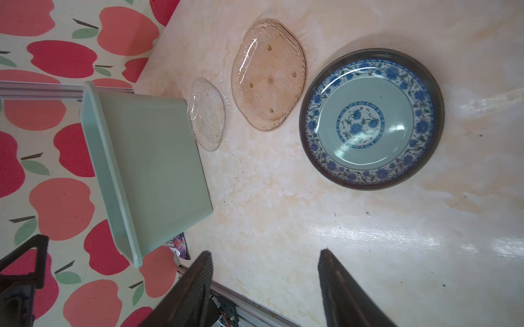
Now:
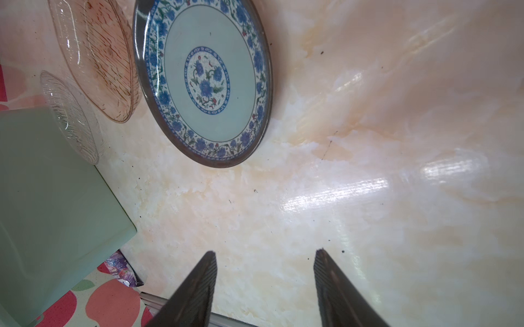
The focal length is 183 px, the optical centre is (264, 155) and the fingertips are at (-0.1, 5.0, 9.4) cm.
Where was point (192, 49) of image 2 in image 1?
[357, 101]
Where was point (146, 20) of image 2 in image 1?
[330, 74]
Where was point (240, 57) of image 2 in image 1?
[403, 119]
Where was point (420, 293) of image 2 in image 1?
out of view
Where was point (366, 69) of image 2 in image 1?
[519, 157]
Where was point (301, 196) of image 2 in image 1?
[416, 229]
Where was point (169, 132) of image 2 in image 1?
[308, 150]
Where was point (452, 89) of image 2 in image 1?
out of view
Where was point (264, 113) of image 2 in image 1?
[415, 162]
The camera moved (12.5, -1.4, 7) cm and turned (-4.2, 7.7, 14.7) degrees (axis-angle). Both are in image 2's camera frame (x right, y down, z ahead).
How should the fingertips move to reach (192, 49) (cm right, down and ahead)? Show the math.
In image 1: (357, 101)
Lens distortion: small
With the camera's turn undone = (357, 101) rotated by (4.2, -7.7, -14.7) degrees = (313, 71)
Shift in x = 313 - 192 = 121 px
Pixels from centre = 313 - 264 = 49 px
Depth = (focal length * move right - pixels from centre * move ahead) / shift = (183 * 12.5 - 49 * 7) / 121 = (2287.5 - 343) / 121 = 1944.5 / 121 = 16.1 cm
Right of the camera ~ -6.4 cm
Down from the camera ~ -8.8 cm
Offset = (right, down, depth) - fingertips = (-6.4, -8.8, 16.1) - (-0.1, 5.0, 9.4) = (-6.3, -13.8, 6.7) cm
Between the fingers? no
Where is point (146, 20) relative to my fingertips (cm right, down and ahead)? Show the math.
In image 1: (330, 74)
Lens distortion: small
With the camera's turn undone = (330, 74) rotated by (4.2, -7.7, -14.7) degrees = (281, 49)
Shift in x = 281 - 146 = 135 px
Pixels from centre = 281 - 264 = 17 px
Depth = (focal length * move right - pixels from centre * move ahead) / shift = (183 * 12.5 - 17 * 7) / 135 = (2287.5 - 119) / 135 = 2168.5 / 135 = 16.1 cm
Right of the camera ~ -10.5 cm
Down from the camera ~ -11.2 cm
Offset = (right, down, depth) - fingertips = (-10.5, -11.2, 16.1) - (-0.1, 5.0, 9.4) = (-10.4, -16.2, 6.7) cm
Between the fingers? no
